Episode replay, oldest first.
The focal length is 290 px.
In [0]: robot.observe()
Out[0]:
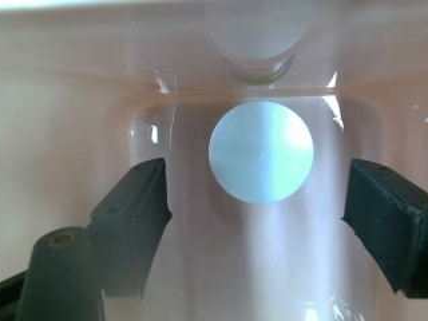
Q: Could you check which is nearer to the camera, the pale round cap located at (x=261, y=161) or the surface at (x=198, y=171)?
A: pale round cap located at (x=261, y=161)
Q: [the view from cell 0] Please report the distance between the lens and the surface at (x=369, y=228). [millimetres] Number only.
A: 85
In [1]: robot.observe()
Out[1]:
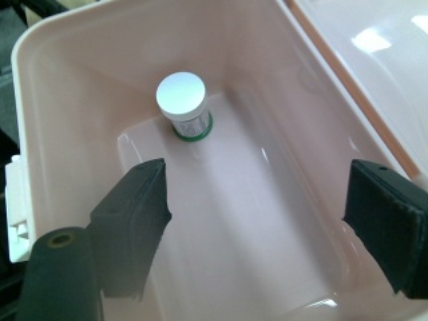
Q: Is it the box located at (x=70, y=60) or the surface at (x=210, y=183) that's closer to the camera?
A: box located at (x=70, y=60)
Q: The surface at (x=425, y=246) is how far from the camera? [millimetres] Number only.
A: 66
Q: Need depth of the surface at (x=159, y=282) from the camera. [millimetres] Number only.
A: 239
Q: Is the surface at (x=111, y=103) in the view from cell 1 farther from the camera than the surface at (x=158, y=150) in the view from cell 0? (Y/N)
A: Y
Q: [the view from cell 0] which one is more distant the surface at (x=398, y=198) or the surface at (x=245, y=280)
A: surface at (x=245, y=280)
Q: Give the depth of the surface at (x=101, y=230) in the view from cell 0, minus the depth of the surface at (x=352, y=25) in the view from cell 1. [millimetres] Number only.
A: -245
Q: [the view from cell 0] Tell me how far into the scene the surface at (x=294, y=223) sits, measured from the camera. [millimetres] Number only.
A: 172
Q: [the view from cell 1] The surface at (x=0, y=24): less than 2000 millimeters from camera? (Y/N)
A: Y
